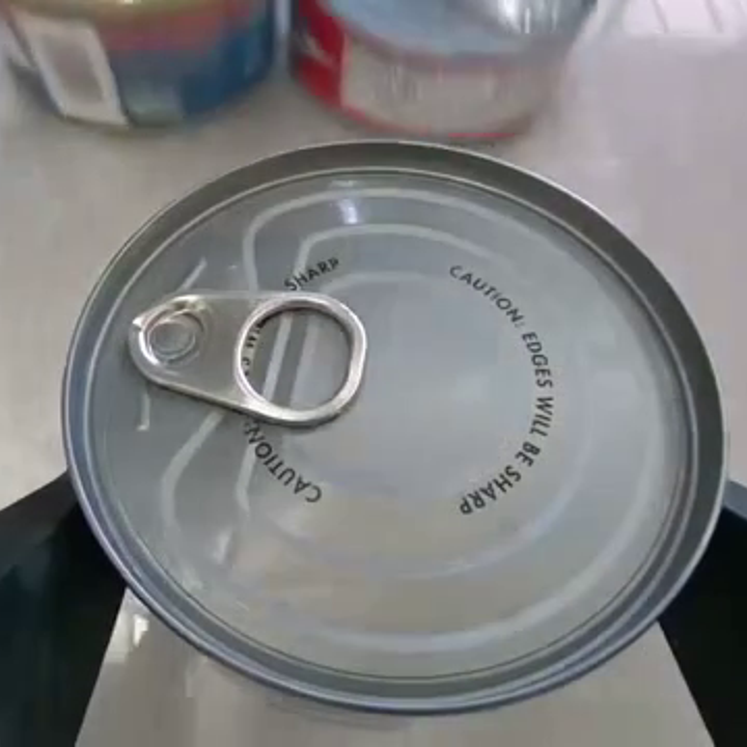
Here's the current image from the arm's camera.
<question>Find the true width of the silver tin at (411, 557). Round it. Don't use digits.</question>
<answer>Eight centimetres.</answer>
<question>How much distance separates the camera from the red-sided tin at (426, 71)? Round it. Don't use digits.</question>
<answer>Sixteen centimetres.</answer>
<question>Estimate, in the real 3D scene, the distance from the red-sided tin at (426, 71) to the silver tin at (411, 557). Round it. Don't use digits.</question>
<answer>Thirteen centimetres.</answer>
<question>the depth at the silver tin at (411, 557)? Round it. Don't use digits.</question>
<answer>Eight centimetres.</answer>
